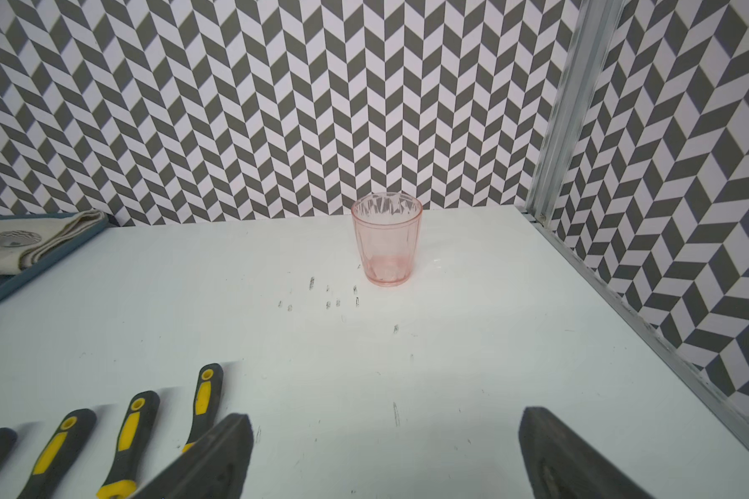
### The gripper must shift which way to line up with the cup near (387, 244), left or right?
right

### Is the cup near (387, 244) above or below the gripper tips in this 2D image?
above

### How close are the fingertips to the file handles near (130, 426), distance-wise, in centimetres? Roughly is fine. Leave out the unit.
20

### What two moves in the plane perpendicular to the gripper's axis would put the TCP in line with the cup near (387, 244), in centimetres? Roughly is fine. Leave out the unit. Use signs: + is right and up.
2, -3

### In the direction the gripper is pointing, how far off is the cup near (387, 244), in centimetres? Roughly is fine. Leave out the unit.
19

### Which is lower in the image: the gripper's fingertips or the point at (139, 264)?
the gripper's fingertips

